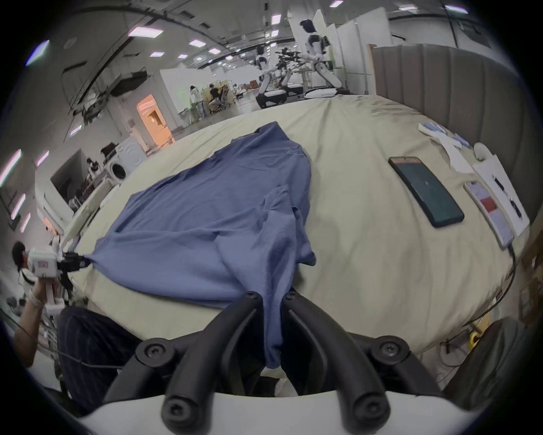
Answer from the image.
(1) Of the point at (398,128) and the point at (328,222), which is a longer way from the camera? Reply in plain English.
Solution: That's the point at (398,128).
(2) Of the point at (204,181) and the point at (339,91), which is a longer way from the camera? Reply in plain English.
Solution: That's the point at (339,91).
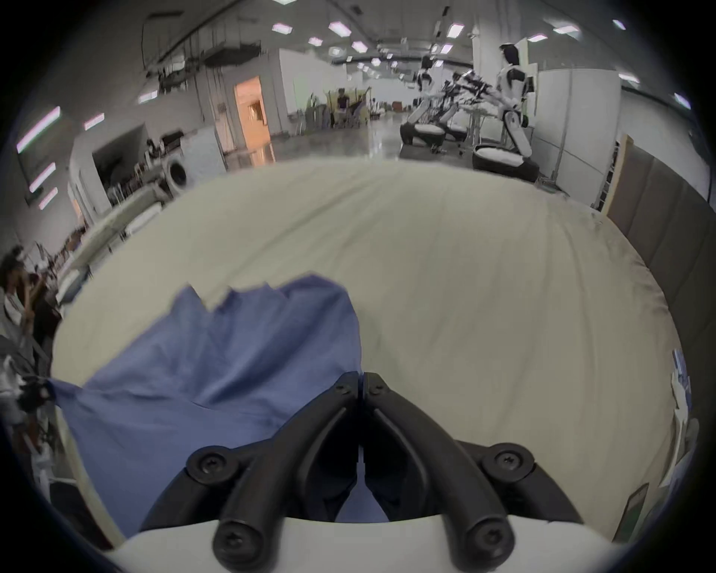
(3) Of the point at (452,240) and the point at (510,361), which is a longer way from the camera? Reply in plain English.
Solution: That's the point at (452,240).
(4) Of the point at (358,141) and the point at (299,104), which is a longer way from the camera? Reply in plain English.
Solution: That's the point at (299,104).
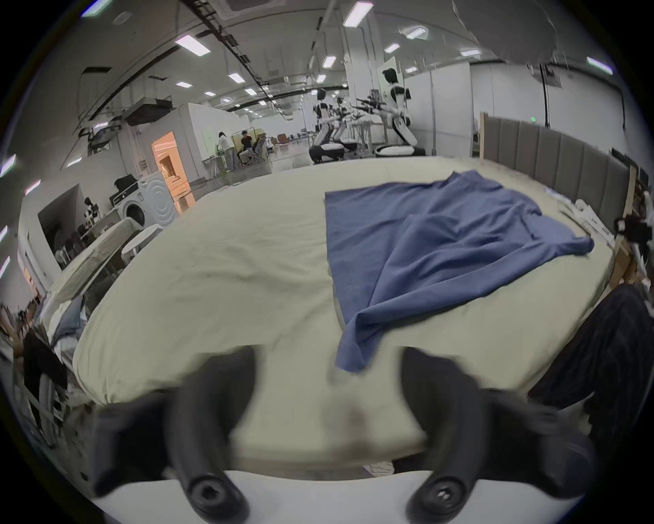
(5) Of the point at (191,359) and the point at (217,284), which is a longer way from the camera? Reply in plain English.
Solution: That's the point at (217,284).
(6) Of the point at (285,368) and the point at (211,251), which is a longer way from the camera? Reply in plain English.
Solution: That's the point at (211,251).
